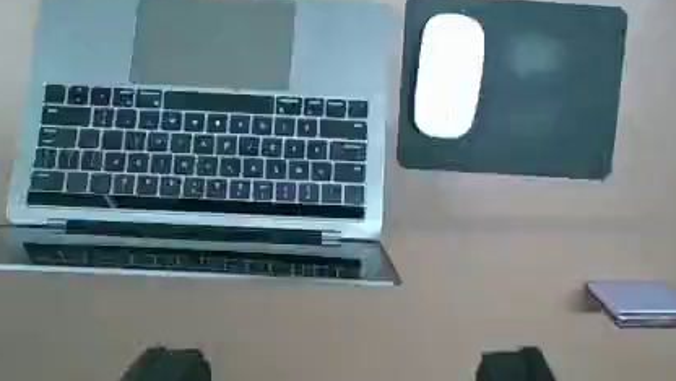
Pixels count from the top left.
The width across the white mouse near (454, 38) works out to 0.056 meters.
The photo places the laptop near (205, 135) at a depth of 0.529 meters.
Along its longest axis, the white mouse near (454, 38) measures 0.110 meters.
